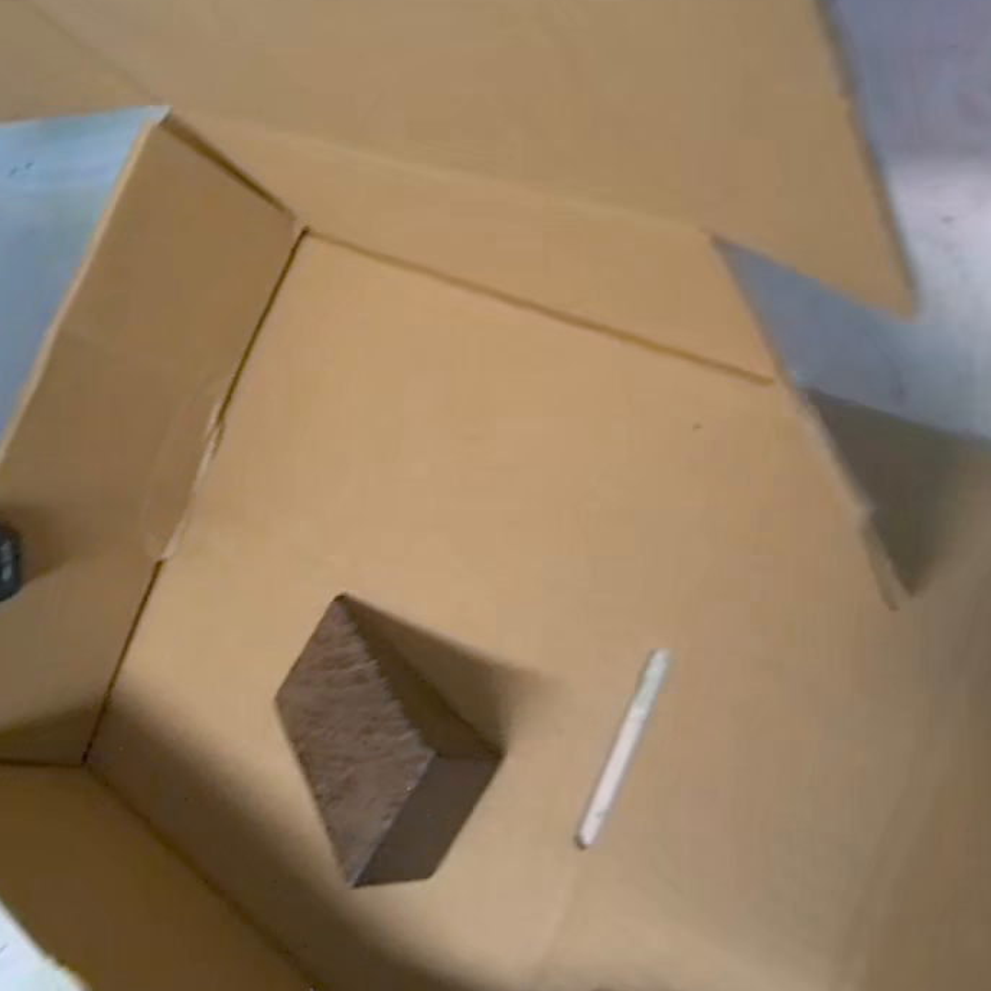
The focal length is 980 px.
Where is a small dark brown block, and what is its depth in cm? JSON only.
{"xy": [393, 755], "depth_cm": 19.7}
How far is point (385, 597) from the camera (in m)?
0.226
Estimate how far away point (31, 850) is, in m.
0.218
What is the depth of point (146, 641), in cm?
26.2
